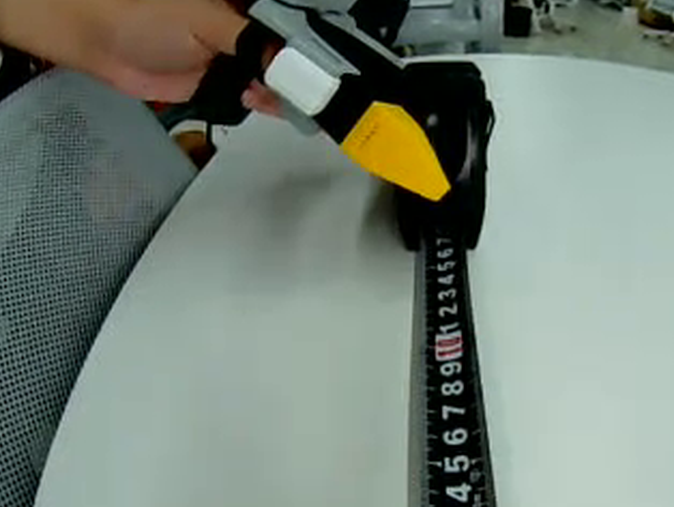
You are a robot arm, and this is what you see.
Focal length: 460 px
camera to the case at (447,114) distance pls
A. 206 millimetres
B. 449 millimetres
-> A
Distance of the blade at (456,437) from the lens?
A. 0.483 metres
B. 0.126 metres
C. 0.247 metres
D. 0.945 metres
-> B
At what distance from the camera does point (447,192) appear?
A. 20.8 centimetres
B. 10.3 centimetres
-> A
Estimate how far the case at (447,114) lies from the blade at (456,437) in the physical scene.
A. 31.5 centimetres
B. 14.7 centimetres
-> B
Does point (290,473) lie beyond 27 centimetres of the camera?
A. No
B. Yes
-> A
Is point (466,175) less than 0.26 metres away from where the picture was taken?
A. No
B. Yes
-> B
